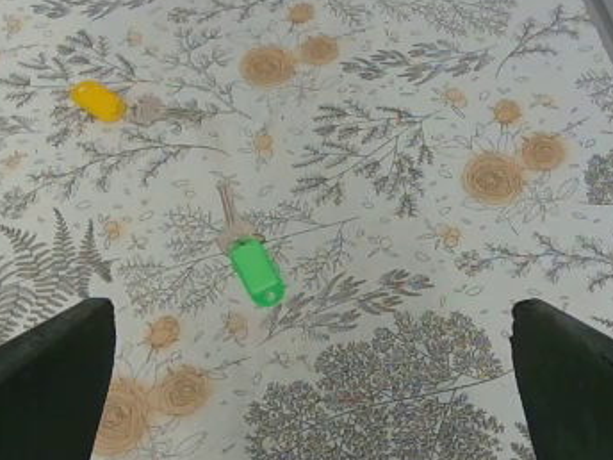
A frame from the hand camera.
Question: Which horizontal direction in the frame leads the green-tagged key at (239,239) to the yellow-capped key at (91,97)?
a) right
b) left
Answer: b

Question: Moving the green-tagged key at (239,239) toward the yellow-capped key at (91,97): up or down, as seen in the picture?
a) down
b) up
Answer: b

